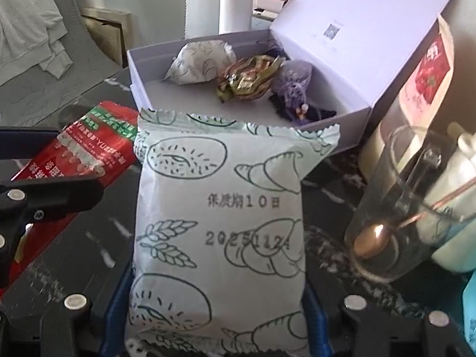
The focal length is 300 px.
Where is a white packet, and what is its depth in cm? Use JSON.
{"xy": [219, 245], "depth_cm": 8.2}
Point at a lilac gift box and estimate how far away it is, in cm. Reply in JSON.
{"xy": [363, 9], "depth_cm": 30.8}
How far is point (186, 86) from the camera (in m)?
0.408
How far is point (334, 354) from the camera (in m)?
0.061
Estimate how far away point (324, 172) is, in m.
0.310
